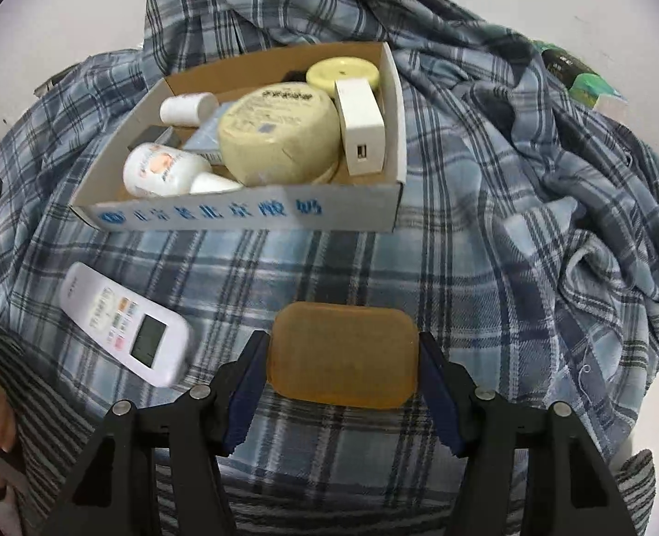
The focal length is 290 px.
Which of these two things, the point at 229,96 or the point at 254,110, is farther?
the point at 229,96

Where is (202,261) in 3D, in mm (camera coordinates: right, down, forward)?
(-76, -4, 158)

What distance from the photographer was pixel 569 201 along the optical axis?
0.109 meters

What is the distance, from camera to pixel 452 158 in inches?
5.97

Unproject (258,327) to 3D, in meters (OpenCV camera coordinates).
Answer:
(-0.036, 0.030, 0.137)

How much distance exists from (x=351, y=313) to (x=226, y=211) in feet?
0.278

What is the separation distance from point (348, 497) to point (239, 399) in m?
0.074

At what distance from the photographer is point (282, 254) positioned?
0.505 feet

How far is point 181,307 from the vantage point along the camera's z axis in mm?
147

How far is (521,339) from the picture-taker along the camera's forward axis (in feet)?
0.343

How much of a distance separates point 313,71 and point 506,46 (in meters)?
0.169

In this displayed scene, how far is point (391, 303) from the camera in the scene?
13.5cm

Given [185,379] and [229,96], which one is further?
[229,96]

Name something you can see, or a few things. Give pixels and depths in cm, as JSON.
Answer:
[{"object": "white remote", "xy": [123, 324], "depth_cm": 12.7}, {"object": "blue checked cloth", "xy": [479, 241], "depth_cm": 12.8}, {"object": "cardboard box", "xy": [248, 216], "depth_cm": 14.6}]

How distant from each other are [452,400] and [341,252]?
0.097m

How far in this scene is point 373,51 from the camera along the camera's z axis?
19.7 centimetres

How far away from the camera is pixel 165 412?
0.219 ft

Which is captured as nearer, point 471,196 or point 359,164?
point 471,196
